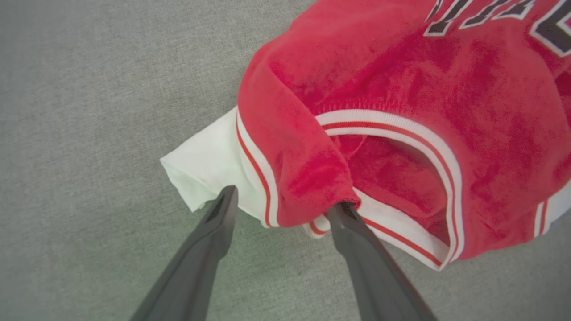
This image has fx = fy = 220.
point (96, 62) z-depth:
0.170 metres
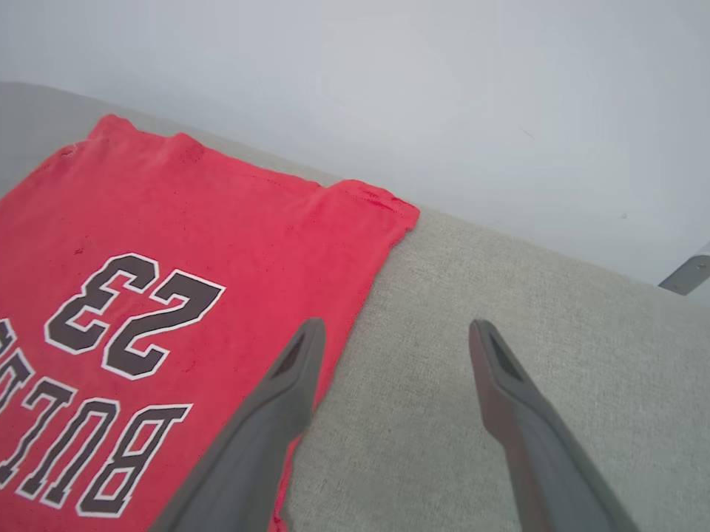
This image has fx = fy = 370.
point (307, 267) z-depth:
0.299 metres
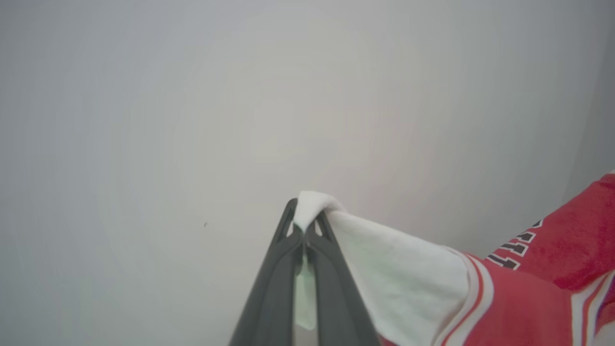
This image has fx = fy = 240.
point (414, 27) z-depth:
0.398 metres
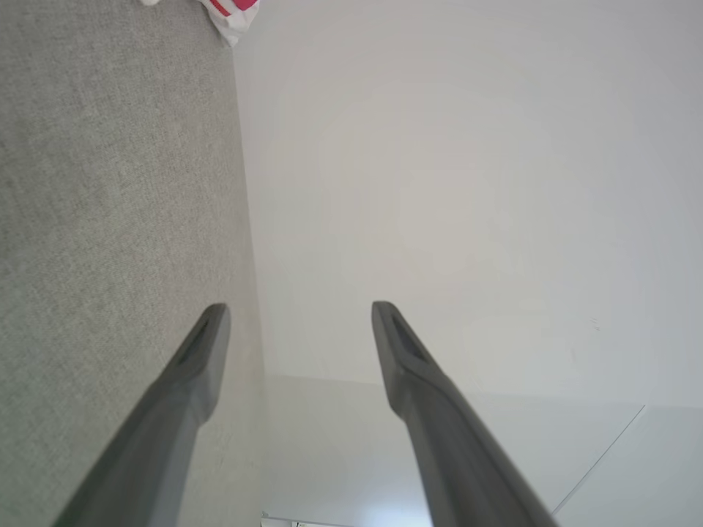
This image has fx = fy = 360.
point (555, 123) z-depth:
0.517 metres
